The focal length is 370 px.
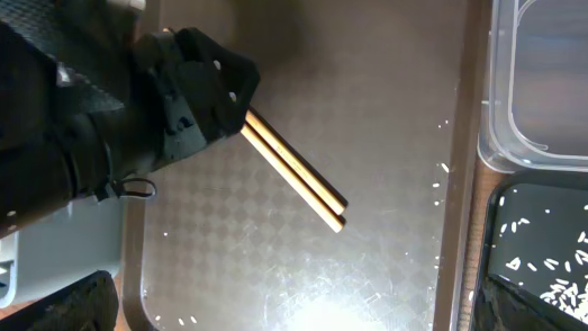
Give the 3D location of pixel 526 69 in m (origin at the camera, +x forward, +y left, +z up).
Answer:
(0.231, -0.147, 0.061)

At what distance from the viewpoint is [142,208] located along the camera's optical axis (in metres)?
0.36

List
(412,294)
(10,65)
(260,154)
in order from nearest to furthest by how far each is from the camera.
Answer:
(10,65)
(412,294)
(260,154)

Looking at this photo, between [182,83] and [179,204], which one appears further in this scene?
[179,204]

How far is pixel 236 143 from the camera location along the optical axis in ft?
1.04

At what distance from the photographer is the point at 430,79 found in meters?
0.26

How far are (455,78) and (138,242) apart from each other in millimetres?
318

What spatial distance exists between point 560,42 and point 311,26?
167 millimetres

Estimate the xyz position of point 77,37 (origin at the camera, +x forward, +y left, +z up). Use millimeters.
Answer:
(119, 71, 42)

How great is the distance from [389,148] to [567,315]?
7.93 inches

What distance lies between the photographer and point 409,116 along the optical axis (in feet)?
0.86

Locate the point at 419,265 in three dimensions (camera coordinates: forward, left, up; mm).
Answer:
(258, -89, -71)

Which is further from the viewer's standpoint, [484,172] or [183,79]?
[484,172]

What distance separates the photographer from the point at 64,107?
0.14 metres

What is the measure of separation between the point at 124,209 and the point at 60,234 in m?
0.06

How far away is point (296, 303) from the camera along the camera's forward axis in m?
0.30

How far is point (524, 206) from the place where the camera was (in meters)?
0.23

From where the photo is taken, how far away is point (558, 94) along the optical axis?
22.4cm

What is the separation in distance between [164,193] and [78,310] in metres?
0.28

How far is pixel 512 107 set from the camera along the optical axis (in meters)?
0.23

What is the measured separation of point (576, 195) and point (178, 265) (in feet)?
1.04

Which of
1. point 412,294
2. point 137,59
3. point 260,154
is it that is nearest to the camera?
point 137,59

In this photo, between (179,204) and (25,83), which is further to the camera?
(179,204)
